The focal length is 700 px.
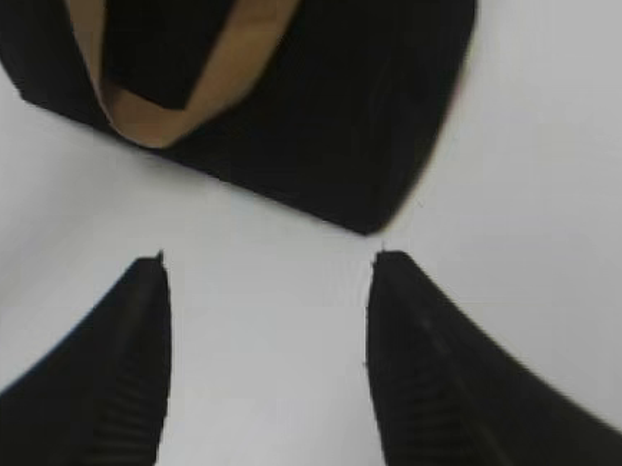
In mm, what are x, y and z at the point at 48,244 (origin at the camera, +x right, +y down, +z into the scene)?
(-145, 6, 386)

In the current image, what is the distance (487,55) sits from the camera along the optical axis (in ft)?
1.459

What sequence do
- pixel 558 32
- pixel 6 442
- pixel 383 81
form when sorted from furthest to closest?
pixel 558 32 > pixel 383 81 > pixel 6 442

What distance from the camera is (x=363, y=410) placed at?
0.344 metres

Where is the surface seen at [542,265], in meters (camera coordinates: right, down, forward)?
(0.120, 0.017, 0.376)

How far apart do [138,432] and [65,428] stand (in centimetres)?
2.5

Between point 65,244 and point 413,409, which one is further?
point 65,244

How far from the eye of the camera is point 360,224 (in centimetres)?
37.8

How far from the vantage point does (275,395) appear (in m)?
0.347

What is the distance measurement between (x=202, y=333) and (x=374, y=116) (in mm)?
140

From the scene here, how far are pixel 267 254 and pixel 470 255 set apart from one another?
10.8 cm

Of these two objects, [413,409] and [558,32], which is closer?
[413,409]

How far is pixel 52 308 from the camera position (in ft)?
1.209

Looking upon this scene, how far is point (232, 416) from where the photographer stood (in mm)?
343

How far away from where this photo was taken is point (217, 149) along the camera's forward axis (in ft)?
1.229

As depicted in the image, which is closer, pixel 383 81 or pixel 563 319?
pixel 383 81

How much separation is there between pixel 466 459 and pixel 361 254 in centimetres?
30.7

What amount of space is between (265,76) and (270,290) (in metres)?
0.113

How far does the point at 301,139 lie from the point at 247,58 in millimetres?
50

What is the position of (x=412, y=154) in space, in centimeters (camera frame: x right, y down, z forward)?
(5.2, -4.1, 36.2)

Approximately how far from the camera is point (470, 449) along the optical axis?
7.4 cm

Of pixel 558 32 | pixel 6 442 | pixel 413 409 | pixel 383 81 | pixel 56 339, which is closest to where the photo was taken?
pixel 6 442

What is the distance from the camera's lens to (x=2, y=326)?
365 mm
